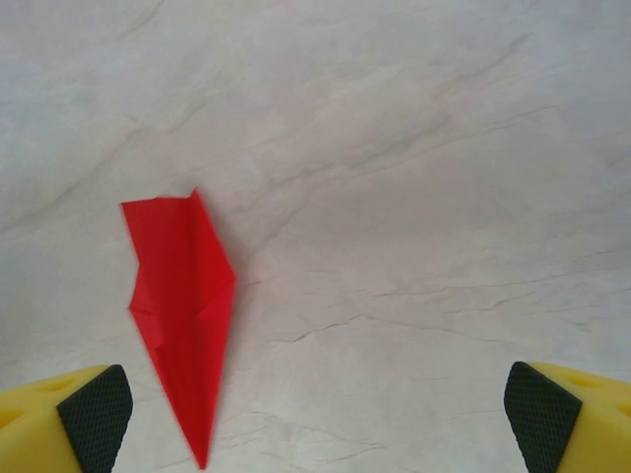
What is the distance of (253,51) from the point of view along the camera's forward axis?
1.177 ft

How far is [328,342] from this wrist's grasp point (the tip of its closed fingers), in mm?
187

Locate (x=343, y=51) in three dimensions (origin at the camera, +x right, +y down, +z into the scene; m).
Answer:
(0.029, -0.166, 0.342)

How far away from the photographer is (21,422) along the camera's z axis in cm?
6.5

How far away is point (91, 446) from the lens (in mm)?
79

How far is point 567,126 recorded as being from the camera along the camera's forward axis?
0.290m

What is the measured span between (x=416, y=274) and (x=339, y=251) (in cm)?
5.8

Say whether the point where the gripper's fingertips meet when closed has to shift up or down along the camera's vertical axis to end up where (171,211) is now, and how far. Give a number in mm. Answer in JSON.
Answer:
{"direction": "up", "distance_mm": 55}

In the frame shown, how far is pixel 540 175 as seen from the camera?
0.283 meters

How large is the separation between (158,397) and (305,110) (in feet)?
0.841

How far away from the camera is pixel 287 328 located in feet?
0.930

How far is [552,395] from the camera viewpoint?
0.075 m

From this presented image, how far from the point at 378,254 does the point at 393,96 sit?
0.137 meters

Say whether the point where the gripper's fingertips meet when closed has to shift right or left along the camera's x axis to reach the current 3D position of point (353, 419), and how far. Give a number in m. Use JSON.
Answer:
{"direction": "right", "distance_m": 0.027}

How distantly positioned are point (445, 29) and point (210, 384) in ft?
1.133

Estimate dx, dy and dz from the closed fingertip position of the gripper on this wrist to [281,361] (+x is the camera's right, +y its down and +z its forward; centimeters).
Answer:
(-2.3, 5.3, 18.5)

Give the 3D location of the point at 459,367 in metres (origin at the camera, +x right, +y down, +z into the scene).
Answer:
(0.099, 0.086, 0.257)

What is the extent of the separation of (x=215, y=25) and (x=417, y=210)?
10.56 inches

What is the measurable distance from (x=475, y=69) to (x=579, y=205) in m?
0.135

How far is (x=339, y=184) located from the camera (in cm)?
30.8

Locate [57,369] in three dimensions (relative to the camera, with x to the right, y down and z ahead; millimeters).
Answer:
(-201, 104, 304)

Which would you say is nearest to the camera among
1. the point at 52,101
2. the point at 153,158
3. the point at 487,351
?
the point at 487,351

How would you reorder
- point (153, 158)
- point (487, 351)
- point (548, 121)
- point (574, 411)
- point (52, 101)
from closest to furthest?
point (574, 411) → point (487, 351) → point (548, 121) → point (153, 158) → point (52, 101)

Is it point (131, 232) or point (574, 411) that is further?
point (131, 232)

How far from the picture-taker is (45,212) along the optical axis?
34.8cm

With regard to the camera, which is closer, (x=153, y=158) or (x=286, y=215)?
(x=286, y=215)

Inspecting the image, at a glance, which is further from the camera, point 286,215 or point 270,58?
point 270,58
